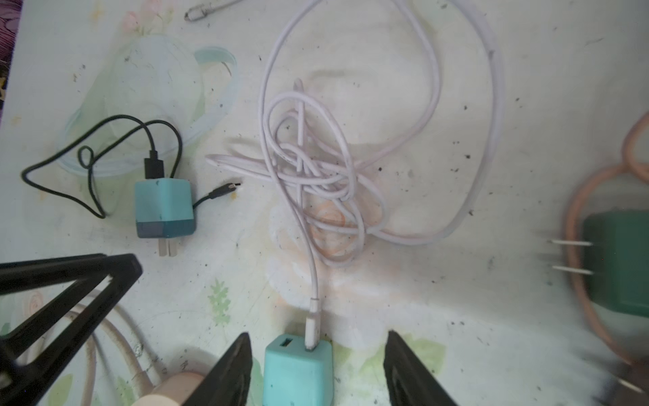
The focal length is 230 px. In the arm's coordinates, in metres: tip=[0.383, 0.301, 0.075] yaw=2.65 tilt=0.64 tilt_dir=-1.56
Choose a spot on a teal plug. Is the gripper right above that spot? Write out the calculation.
Teal plug: at (298, 371)
Going straight down, the gripper lands at: (351, 300)
Offset right in the picture ≈ -0.027 m
Offset up in the picture ≈ -0.036 m
Picture right, in the arm's axes = (cos(yaw), sin(yaw)) = (cos(2.65), sin(2.65)) = (-0.882, 0.472)
Picture up, in the arm's axes = (-sin(yaw), cos(yaw)) = (-0.472, -0.882)
Move = offset right × picture right + offset up × picture up = -0.027 × (-0.882, 0.472) + (-0.036) × (-0.472, -0.882) = (0.041, 0.019) m
Target = tip + move = (0.383, 0.301) + (0.041, 0.019) = (0.424, 0.320) m
Length of the move = √(0.041² + 0.019²) = 0.045 m
Lined up (within 0.02 m)? 0.045 ≥ 0.02, so no
